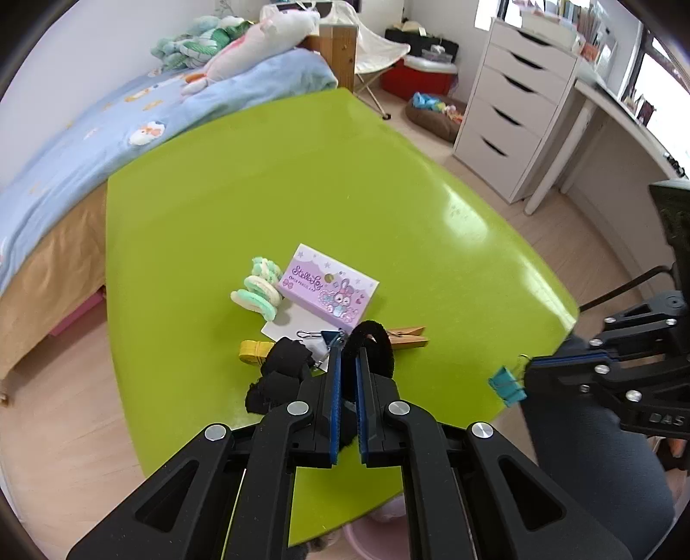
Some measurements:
the purple cartoon box, width
[centimetres] Answer in a sentence.

It's about 3.9 cm across.

The length of the purple cartoon box is what? [centimetres] Answer in a sentence.

I'd guess 6.3 cm.

Range to the purple cartoon box? [centimetres] Tell me briefly.

Roughly 18.2 cm from the viewpoint.

